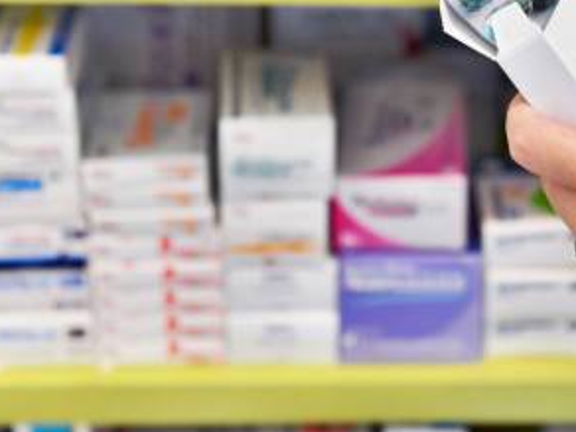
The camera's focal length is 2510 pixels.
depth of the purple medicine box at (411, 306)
141 centimeters
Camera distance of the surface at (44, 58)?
133 centimeters
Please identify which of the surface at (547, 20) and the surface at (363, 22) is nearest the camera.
the surface at (547, 20)
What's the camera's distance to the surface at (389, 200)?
139 centimeters
